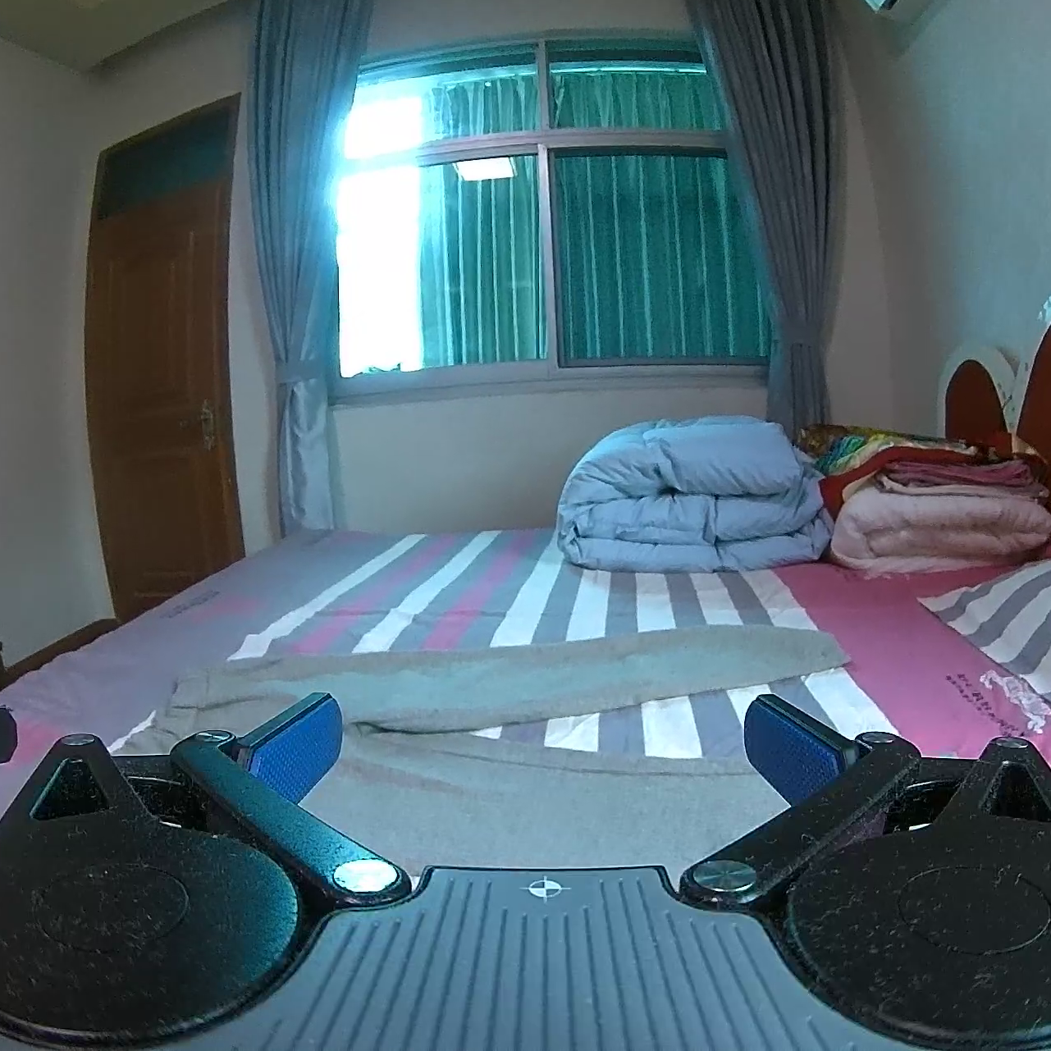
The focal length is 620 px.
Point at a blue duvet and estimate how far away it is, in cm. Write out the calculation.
Location: (707, 493)
Opposite edges: (560, 501), (818, 489)
Size in pixels = √((818 − 560)² + (501 − 489)²) = 258 px
Real size ≈ 52.8 cm
Depth = focal length × real size ÷ size in pixels = 620 × 52.8 ÷ 258 = 126.9 cm
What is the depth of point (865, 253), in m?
1.787
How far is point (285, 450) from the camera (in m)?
1.999
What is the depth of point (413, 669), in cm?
82.1
